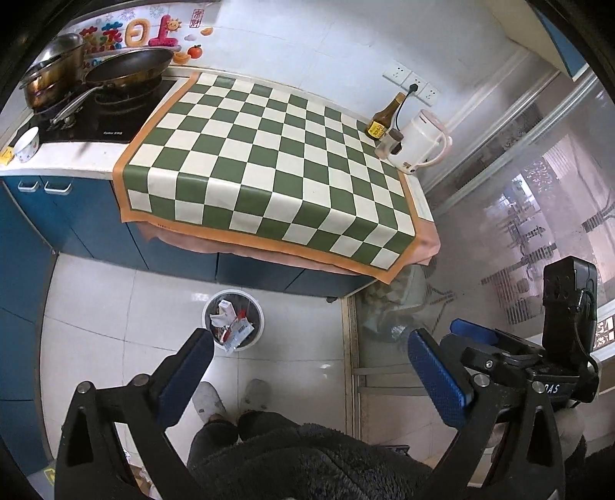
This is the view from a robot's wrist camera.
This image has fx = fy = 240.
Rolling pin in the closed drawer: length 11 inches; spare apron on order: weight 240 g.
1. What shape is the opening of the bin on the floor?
The opening of the bin is round.
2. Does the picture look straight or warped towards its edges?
It looks warped towards the edges, with a wide fisheye-style view and dark corners.
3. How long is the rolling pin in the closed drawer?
11 inches
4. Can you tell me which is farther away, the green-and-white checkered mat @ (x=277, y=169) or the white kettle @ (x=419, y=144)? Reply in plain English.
The white kettle is more distant.
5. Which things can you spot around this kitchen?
I can see pans on a stove, a checkered cloth, a brown bottle, a white kettle, wall sockets, blue cabinets and a bin with rubbish in it.
